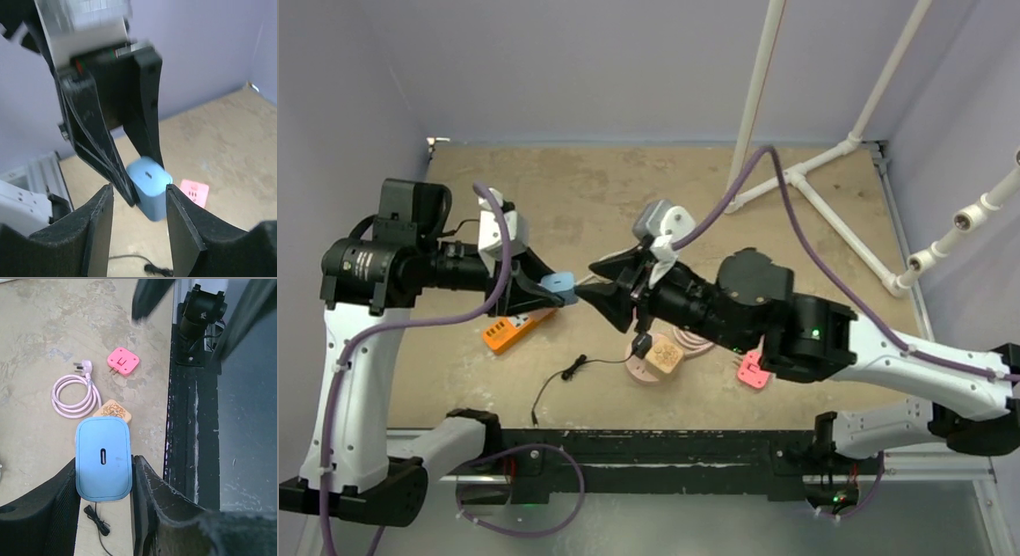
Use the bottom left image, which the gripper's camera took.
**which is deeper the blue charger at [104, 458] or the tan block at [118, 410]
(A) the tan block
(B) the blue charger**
A

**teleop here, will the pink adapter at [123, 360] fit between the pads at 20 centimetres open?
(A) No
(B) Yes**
B

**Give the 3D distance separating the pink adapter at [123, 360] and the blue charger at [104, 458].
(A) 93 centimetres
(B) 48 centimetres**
B

